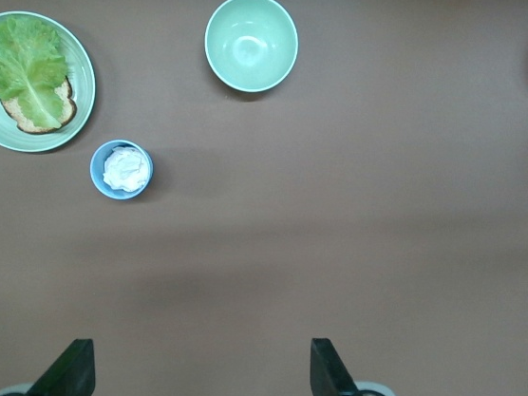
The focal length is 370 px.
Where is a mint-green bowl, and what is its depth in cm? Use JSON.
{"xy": [250, 32], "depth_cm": 55.7}
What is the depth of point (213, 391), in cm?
65.7
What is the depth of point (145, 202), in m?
0.600
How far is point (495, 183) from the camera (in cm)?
63.9
